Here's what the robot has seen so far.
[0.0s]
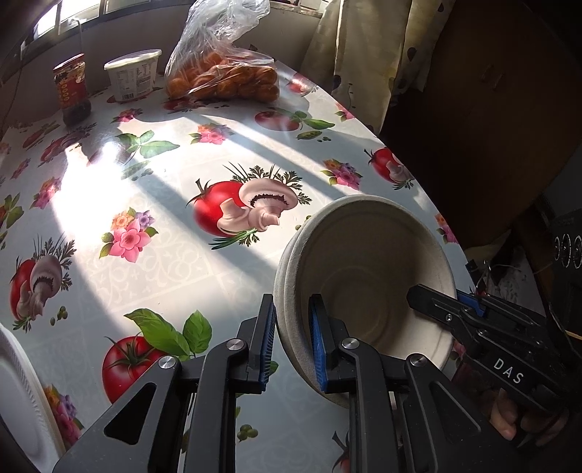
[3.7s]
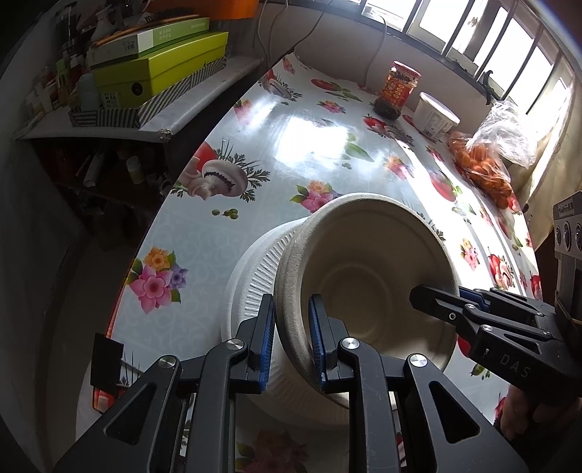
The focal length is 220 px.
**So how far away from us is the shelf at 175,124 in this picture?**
26.7 centimeters

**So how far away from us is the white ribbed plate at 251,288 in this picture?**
14.9 centimeters

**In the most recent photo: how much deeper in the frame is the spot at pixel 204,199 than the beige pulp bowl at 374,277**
4.5 centimeters

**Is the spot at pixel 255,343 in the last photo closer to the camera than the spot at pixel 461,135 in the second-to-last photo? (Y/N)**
Y

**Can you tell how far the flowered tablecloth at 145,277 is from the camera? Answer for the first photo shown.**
14.5 centimeters

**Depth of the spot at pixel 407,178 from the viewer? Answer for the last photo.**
29.9 centimeters

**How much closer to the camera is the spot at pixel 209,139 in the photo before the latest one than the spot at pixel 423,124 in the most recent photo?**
16.1 centimeters

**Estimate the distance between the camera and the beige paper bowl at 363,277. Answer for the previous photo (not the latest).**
16.0 centimeters

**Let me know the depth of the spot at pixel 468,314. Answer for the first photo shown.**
9.5 centimeters

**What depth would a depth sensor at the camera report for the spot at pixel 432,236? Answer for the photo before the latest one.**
14.0 centimeters

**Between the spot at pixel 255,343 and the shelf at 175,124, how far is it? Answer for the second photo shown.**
32.7 centimeters

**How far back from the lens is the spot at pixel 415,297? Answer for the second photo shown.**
13.9 centimeters

